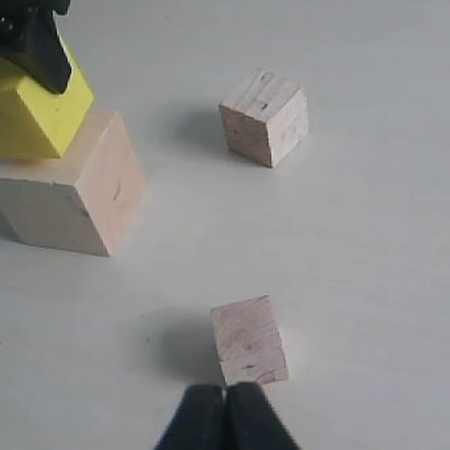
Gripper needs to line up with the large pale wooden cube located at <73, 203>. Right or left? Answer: left
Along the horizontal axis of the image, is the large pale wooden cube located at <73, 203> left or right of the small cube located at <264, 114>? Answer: left
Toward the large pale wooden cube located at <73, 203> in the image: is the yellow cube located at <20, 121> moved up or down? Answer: down
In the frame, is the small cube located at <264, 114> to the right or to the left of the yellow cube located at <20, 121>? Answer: right
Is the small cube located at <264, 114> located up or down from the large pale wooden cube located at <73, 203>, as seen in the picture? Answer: up
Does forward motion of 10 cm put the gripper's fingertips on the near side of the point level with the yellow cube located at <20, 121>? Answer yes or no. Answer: yes
